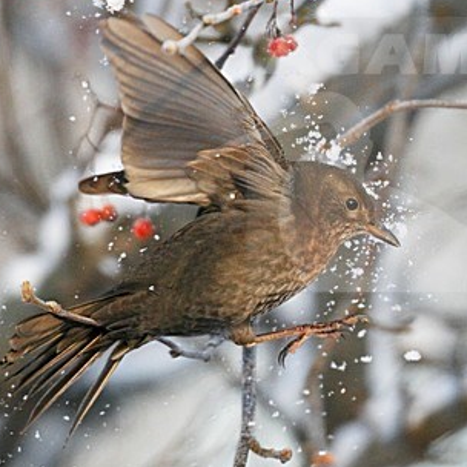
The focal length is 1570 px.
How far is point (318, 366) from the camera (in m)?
1.07
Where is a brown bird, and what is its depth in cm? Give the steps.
Position in the image: (211, 251)
Edges: (72, 429), (257, 115)
Apparent size = sqrt((257 - 72)^2 + (429 - 115)^2) = 364 px
True size ≈ 21.4 cm
Depth = focal length * true size / apparent size = 1570 * 21.4 / 364 = 92.3 cm
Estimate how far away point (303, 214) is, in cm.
92.2
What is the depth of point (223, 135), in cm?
90.2
